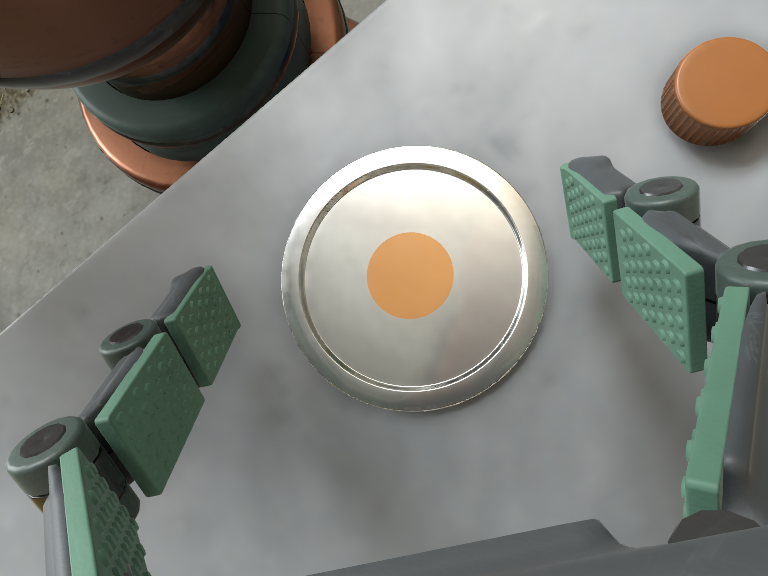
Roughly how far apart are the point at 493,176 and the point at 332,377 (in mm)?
94

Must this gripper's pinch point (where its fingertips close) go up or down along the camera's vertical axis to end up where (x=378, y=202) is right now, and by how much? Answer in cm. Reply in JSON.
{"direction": "up", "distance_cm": 2.5}

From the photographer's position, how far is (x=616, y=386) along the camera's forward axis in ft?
0.632

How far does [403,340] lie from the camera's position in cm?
20.6

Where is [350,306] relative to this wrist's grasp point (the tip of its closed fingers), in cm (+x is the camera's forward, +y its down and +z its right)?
(4.0, 1.4, -1.4)

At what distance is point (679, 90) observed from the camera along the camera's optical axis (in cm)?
18.5

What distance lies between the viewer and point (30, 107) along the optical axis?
52.44 inches

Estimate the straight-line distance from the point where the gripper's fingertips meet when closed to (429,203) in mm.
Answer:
49

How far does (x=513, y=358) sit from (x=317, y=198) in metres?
0.094

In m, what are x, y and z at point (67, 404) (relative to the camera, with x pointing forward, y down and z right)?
(0.228, 0.047, -0.128)

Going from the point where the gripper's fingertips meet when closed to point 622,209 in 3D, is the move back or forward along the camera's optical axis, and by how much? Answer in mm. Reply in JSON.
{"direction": "back", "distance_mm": 40}

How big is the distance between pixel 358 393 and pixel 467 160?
0.094m

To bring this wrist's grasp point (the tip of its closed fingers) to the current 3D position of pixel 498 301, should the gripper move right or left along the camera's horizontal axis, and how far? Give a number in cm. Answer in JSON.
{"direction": "right", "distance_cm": 3.9}

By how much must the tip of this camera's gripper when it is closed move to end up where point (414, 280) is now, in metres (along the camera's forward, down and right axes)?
(0.037, 0.004, 0.010)

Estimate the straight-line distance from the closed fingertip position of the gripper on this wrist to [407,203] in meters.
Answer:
0.049

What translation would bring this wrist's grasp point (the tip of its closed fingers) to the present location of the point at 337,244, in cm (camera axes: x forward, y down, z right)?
(4.4, -1.0, -1.9)

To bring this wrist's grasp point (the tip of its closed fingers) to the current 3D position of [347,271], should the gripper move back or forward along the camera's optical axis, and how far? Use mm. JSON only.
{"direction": "forward", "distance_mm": 42}

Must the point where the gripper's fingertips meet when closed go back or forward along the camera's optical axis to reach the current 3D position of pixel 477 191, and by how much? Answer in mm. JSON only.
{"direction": "forward", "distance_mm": 37}

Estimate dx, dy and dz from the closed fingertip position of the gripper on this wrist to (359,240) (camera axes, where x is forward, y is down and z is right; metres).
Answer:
(0.043, -0.011, -0.011)

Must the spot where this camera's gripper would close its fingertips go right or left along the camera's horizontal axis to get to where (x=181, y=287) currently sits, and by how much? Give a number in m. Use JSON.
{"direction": "left", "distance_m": 0.063}
